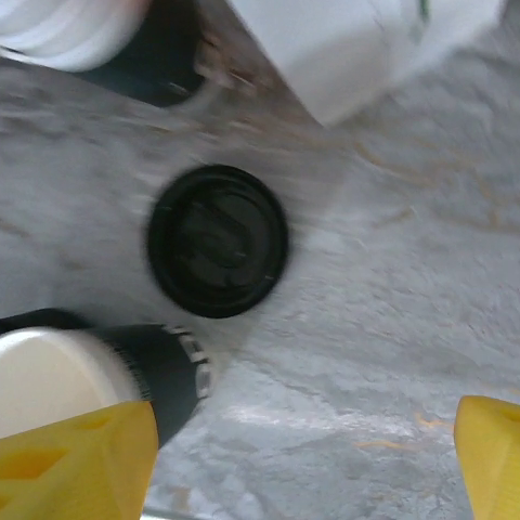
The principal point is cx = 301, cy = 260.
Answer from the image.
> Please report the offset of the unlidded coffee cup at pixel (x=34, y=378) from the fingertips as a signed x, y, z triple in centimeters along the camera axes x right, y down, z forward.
(-11.8, 1.6, 8.9)
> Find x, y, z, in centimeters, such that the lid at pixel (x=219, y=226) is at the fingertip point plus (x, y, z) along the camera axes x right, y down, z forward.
(-5.3, -5.7, 17.5)
